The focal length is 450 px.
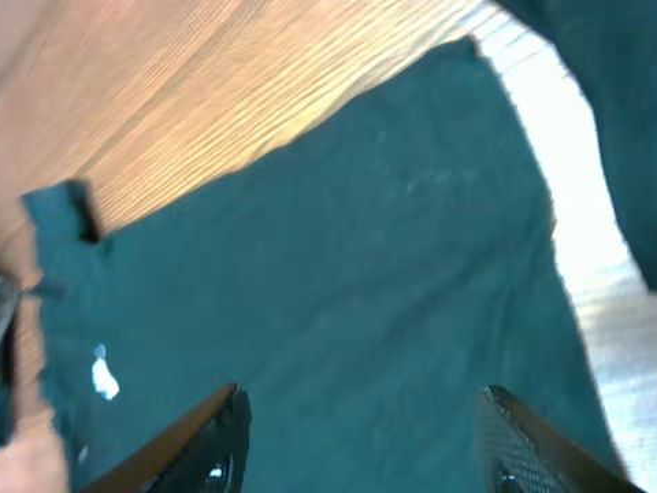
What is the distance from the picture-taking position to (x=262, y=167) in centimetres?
31.5

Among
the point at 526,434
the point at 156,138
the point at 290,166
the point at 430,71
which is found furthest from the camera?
the point at 156,138

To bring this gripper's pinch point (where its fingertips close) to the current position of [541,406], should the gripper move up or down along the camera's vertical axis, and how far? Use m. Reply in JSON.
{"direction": "down", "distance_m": 0.047}

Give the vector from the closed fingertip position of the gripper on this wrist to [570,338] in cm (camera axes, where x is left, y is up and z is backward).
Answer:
(-11.2, -1.1, -11.4)

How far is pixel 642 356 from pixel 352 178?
0.583 ft

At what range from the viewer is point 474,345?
237mm

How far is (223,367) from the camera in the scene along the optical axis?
35.5 centimetres

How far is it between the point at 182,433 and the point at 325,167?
0.229 meters

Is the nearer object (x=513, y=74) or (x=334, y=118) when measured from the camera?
(x=513, y=74)

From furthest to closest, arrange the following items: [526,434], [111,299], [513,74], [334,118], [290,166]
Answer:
[111,299] > [290,166] > [334,118] > [513,74] > [526,434]

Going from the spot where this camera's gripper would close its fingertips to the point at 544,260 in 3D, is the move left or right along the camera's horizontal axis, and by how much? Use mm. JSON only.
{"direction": "right", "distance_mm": 100}

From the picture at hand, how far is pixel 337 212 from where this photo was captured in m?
0.282

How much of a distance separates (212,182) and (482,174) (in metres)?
0.206

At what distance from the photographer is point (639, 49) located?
171 millimetres

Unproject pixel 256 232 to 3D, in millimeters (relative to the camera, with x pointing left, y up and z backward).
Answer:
(51, 10, -324)

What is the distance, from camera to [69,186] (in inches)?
17.54

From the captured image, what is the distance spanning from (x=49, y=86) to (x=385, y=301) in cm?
43.4

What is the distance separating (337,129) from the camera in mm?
277

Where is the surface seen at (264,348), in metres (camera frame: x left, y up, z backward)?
(0.045, -0.074, -0.327)

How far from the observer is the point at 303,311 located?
304mm

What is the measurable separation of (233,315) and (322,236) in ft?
0.345

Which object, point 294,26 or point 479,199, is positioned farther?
point 294,26

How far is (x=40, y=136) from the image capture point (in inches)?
19.63

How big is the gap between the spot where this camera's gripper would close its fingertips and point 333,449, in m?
0.228

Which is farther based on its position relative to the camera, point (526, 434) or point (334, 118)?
point (334, 118)

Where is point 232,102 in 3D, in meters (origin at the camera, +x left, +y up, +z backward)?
(0.069, 0.105, -0.328)
